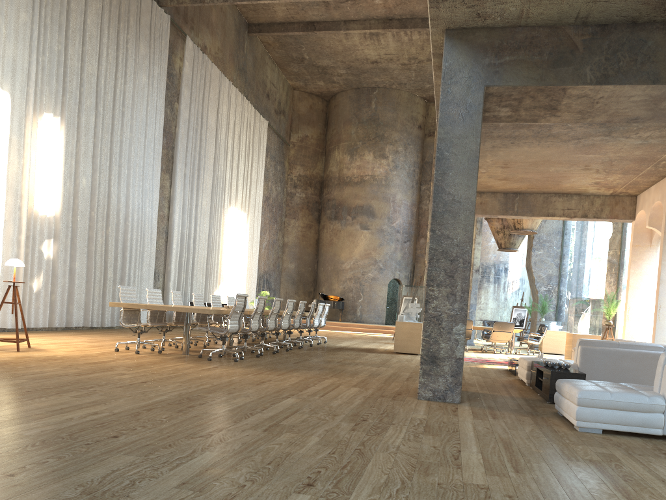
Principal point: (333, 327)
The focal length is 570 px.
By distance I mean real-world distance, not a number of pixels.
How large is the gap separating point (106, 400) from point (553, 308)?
17.1m

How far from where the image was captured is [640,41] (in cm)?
553

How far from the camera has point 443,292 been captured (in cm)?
595

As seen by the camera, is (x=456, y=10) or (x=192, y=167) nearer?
(x=456, y=10)

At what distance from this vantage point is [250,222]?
915 inches

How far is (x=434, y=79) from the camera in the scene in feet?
23.5

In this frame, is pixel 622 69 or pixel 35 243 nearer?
pixel 622 69

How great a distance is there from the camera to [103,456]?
10.1 ft

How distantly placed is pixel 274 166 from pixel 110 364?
20.6 meters

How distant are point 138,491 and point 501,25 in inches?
219

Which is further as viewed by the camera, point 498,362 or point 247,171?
point 247,171

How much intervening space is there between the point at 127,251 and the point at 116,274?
699 millimetres

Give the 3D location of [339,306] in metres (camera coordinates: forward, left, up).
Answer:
(26.36, -0.31, 0.97)

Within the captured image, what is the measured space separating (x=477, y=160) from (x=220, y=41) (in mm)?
16772

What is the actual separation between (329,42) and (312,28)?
1722 mm

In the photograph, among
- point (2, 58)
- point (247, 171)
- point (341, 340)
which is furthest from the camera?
point (247, 171)

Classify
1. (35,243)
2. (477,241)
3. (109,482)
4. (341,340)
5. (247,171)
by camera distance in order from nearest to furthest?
(109,482) → (35,243) → (341,340) → (477,241) → (247,171)

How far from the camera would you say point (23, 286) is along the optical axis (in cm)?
1128

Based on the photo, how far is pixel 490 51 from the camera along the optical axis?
582 centimetres

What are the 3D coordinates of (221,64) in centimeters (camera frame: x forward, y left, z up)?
(1981, 387, 911)

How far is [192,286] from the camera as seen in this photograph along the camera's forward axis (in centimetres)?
1843

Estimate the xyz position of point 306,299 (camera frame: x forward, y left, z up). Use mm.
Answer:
(29277, 1349, 1444)

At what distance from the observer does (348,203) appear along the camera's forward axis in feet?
90.5
